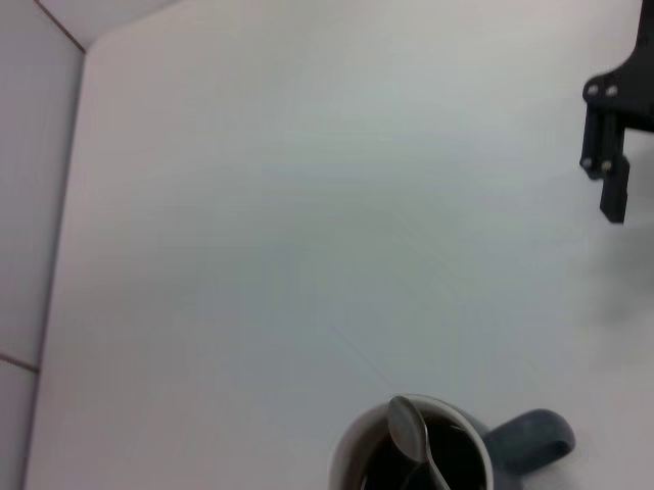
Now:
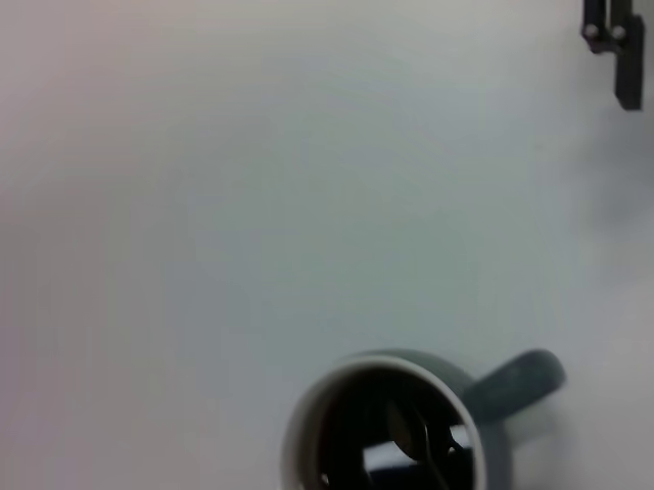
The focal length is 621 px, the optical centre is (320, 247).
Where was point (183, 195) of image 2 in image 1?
[277, 280]
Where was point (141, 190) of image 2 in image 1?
[245, 273]
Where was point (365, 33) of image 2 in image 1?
[435, 174]
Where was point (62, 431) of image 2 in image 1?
[150, 459]
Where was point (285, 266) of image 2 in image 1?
[351, 344]
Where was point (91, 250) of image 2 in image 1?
[198, 316]
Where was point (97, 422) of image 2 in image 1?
[180, 454]
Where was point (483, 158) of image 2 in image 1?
[519, 275]
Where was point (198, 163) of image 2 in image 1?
[293, 257]
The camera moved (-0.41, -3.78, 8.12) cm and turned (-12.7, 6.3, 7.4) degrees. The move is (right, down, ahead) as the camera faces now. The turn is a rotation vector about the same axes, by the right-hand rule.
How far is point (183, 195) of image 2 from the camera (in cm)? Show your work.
In image 1: (277, 280)
Lens distortion: small
Corrected for the turn = (277, 280) rotated by (12.7, -6.3, -7.4) degrees = (202, 151)
Shift in y = 151 − 195 = -44 px
Pixels from centre = 151 − 247 = -96 px
Depth = (focal length × move down − pixels from centre × move ahead) ÷ shift = (621 × (-3.78) − (-96) × 8.12) ÷ (-44) = (-2347.38 − (-779.52)) ÷ (-44) = -1567.86 ÷ (-44) = 35.6 cm
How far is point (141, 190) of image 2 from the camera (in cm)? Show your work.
In image 1: (245, 273)
Lens distortion: small
Corrected for the turn = (245, 273) rotated by (12.7, -6.3, -7.4) degrees = (168, 148)
Shift in y = 148 − 190 = -42 px
Pixels from centre = 148 − 247 = -99 px
Depth = (focal length × move down − pixels from centre × move ahead) ÷ shift = (621 × (-3.78) − (-99) × 8.12) ÷ (-42) = (-2347.38 − (-803.88)) ÷ (-42) = -1543.5 ÷ (-42) = 36.8 cm
